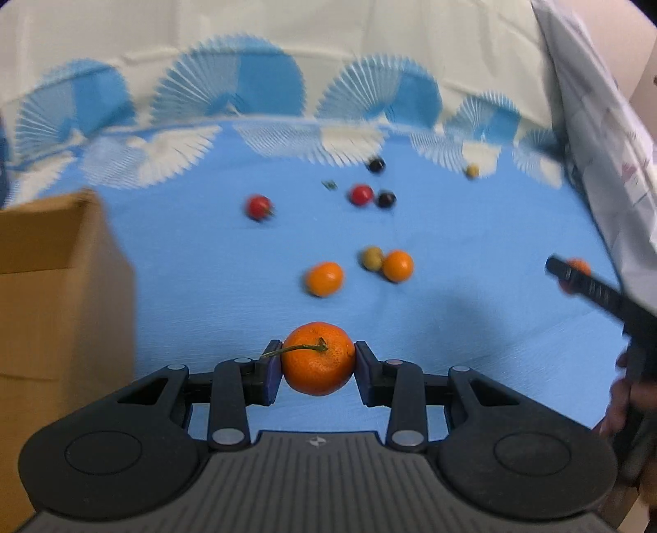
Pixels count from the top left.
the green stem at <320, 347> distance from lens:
5.1 inches.
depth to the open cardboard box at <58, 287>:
9.6 inches.
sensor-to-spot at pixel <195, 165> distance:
16.1 inches.
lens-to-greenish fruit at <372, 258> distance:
14.0 inches.
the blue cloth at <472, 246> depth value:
16.2 inches.
